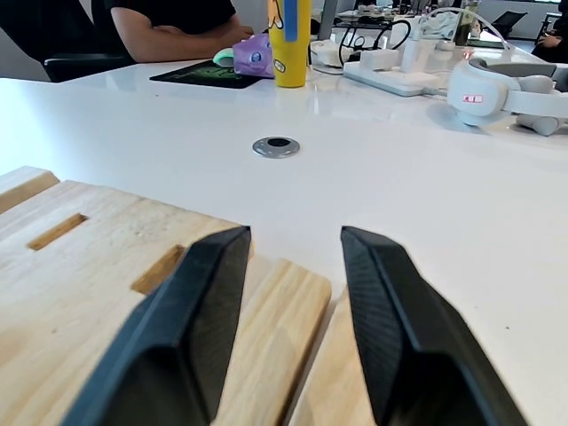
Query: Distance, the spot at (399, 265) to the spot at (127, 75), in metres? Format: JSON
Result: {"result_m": 0.813}
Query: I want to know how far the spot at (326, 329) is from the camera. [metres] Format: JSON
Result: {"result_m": 0.130}
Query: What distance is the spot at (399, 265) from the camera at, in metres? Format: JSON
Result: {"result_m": 0.069}
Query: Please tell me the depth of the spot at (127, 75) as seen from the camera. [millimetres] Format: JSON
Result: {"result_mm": 655}
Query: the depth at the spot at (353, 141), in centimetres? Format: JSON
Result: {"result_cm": 34.6}
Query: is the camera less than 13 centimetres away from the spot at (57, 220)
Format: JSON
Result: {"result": false}
